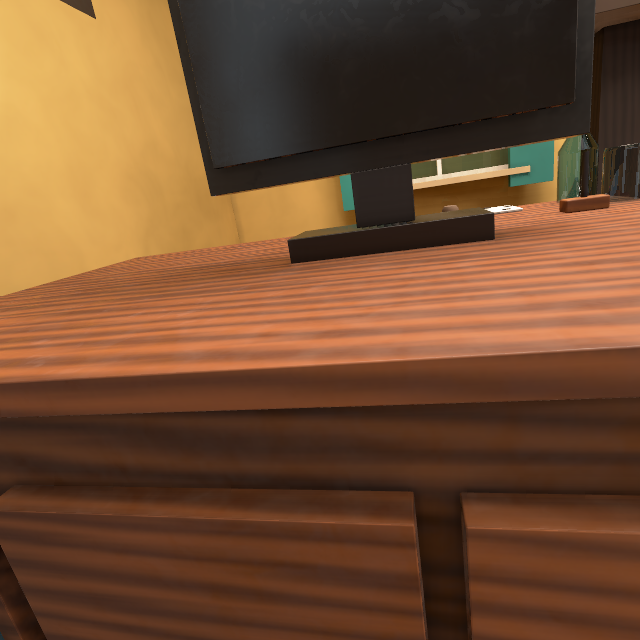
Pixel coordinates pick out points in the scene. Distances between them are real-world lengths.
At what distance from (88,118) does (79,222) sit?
534 mm

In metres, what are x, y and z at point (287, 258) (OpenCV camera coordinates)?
(-0.075, -0.142, 0.932)

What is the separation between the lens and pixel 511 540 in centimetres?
31.9

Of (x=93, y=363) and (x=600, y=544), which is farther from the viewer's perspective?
(x=93, y=363)

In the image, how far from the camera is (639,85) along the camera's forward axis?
125.3cm

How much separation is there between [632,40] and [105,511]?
5.779 ft

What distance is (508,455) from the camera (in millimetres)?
339

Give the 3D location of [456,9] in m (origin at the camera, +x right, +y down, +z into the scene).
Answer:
(0.223, -0.508, 0.659)

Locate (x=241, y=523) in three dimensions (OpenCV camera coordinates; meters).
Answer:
(-0.072, 0.187, 0.370)

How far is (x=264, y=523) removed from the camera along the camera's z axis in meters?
0.364

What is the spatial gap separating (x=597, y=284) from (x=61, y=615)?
0.704m

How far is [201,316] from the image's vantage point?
53.3 cm

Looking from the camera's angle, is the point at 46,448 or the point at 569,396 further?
the point at 46,448

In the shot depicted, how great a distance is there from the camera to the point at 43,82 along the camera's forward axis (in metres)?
1.703

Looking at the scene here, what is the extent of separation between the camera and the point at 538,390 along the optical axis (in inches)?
11.65

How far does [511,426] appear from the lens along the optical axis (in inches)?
13.01

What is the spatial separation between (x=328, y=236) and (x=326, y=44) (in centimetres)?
33.3

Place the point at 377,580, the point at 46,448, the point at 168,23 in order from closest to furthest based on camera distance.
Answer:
the point at 377,580
the point at 46,448
the point at 168,23

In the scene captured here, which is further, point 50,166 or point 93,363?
point 50,166

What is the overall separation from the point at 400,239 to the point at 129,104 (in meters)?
2.158

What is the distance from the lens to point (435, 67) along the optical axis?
2.265 ft

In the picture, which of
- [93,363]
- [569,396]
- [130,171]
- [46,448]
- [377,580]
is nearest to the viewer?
[569,396]

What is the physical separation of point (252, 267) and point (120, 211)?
157.2 centimetres
